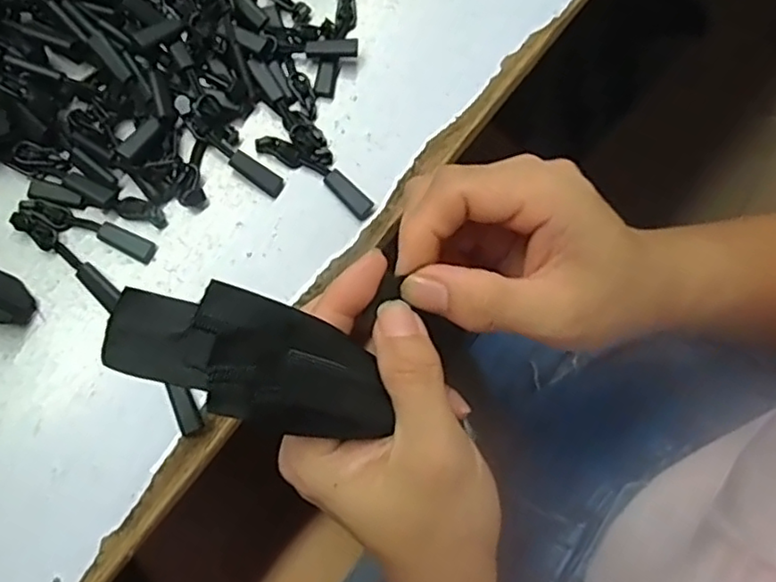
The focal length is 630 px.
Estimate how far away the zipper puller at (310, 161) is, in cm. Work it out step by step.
Edge pixels: (262, 137), (373, 212)
Actual size ≈ 5.8 cm
Apparent size = √((373 − 262)² + (212 − 137)²) = 134 px
Depth = focal length × actual size / apparent size = 630 × 5.8 / 134 = 27.3 cm
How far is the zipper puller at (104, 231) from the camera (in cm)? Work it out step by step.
Edge pixels: (15, 214), (151, 260)
Actual size ≈ 6.1 cm
Apparent size = √((151 − 15)² + (260 − 214)²) = 144 px
Depth = focal length × actual size / apparent size = 630 × 6.1 / 144 = 26.7 cm
